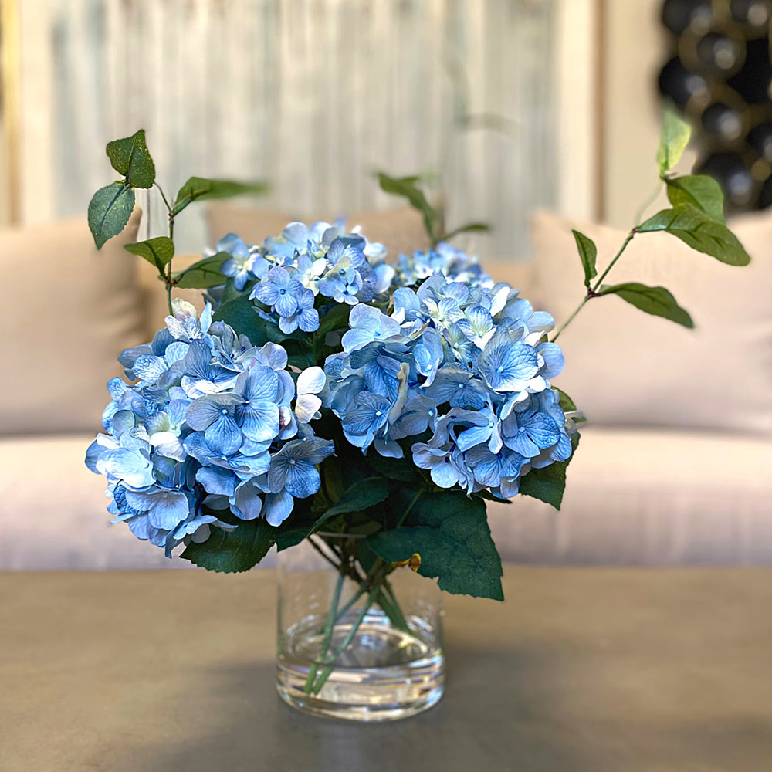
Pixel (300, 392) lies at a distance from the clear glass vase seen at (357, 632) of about 255 millimetres.
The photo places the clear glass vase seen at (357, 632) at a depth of 1077 millimetres.
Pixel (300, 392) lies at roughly 911 millimetres from the camera.
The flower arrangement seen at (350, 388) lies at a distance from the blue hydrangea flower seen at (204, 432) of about 104 millimetres.
